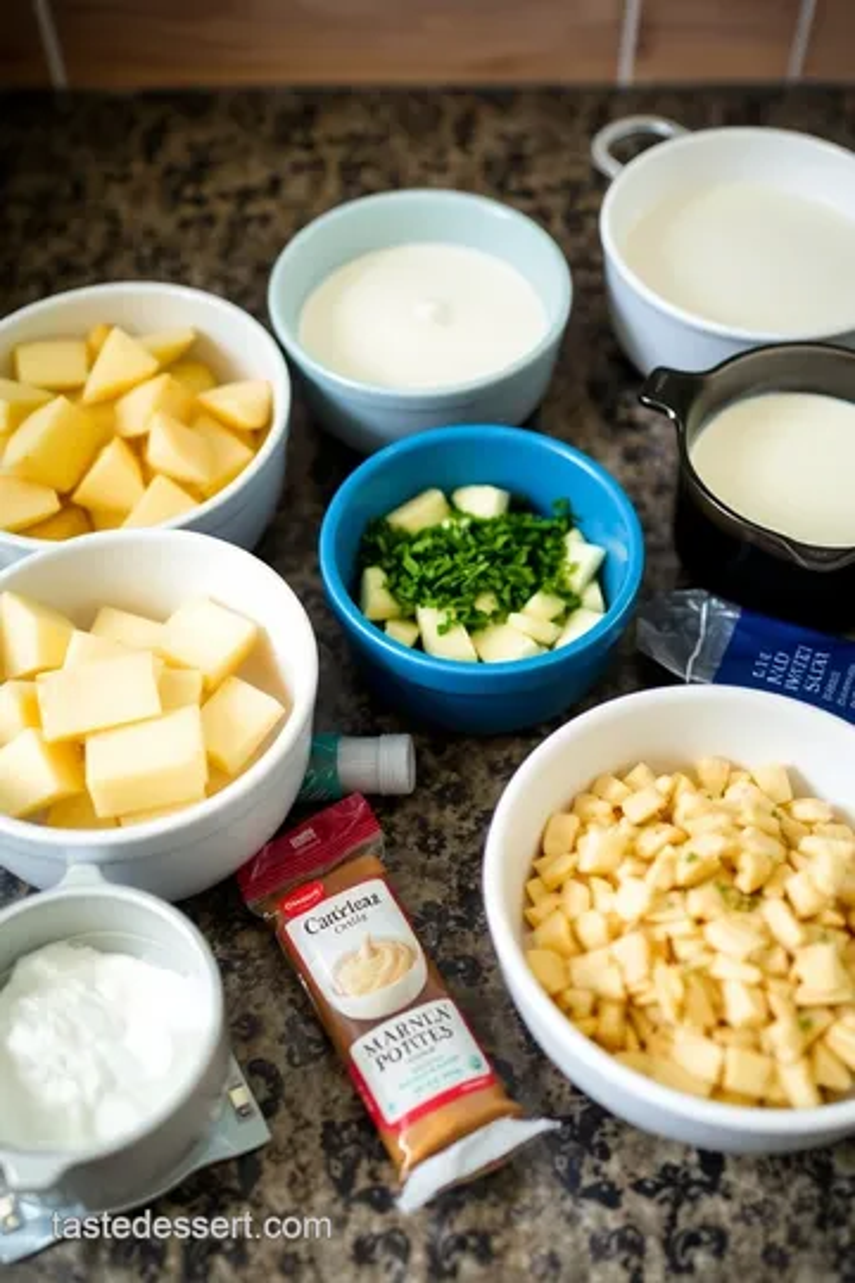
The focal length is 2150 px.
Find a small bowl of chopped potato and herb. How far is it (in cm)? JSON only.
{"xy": [483, 573], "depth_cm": 83.5}
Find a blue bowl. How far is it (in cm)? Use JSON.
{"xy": [530, 483], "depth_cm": 87.1}
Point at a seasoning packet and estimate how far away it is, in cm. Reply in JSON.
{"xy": [385, 1003], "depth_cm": 73.8}
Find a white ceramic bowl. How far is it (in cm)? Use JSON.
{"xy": [407, 226], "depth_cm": 94.6}
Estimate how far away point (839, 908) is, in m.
0.742
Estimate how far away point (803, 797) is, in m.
0.785
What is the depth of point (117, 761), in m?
0.746
